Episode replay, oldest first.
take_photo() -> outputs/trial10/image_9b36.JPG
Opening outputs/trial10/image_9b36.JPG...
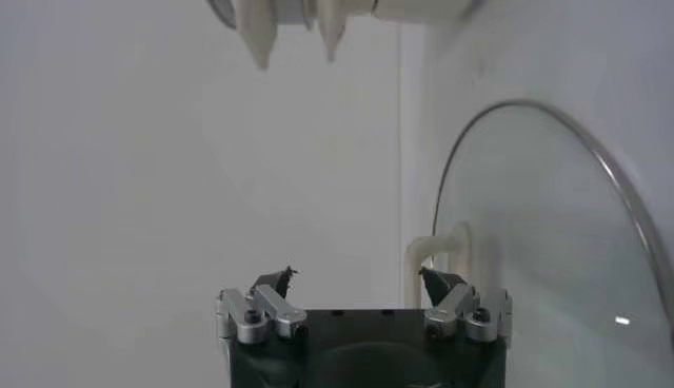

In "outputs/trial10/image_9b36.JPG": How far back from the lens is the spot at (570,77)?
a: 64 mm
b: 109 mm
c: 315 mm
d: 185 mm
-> d
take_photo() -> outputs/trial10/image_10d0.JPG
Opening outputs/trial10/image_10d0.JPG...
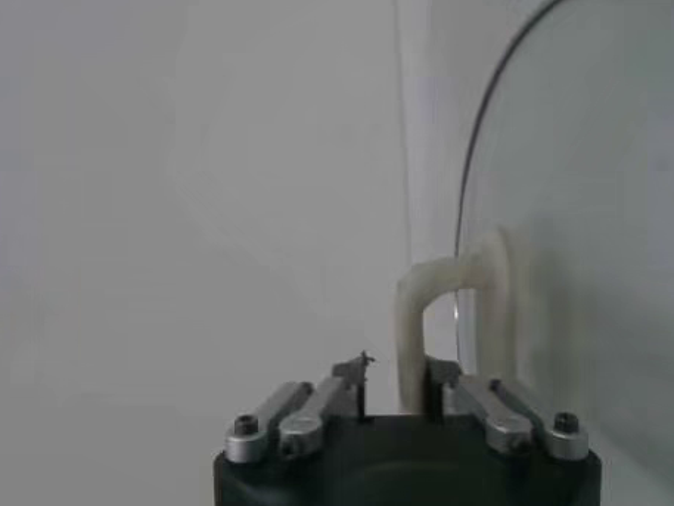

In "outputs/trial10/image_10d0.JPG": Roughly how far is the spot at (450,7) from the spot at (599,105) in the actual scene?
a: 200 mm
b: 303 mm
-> a
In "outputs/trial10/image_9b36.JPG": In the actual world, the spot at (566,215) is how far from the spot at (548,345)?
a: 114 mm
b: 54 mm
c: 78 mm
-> c
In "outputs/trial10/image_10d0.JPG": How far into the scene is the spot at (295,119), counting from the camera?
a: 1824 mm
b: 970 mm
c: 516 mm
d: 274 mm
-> c
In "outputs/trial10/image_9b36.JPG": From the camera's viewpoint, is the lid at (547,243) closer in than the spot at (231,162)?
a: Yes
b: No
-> a
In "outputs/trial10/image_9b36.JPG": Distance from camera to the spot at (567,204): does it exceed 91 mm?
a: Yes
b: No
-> a
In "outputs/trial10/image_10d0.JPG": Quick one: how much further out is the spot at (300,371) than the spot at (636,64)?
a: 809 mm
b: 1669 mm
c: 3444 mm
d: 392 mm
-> d
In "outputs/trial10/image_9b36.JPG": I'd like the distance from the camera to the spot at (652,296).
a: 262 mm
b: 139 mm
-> b
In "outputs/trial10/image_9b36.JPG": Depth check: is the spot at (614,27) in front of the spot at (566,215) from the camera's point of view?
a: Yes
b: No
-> a
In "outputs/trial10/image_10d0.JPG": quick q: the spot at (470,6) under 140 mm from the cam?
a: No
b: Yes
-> a
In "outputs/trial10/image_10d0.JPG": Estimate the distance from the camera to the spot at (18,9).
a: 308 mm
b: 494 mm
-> b
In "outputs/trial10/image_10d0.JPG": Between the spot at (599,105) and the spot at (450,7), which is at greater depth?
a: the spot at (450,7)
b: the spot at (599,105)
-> a
